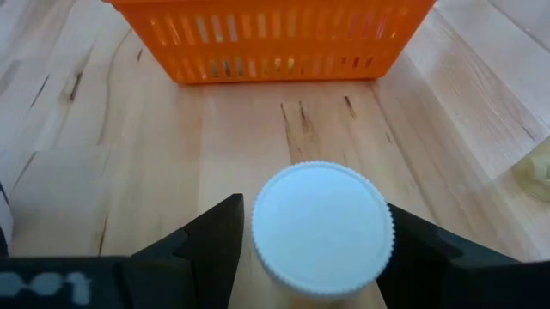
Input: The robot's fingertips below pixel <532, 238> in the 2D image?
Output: No.
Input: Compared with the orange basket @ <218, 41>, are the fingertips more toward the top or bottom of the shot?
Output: Bottom.
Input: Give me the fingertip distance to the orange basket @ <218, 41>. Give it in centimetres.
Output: ~8.9 centimetres.
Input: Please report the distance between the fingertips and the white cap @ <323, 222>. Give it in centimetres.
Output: ~5.9 centimetres.
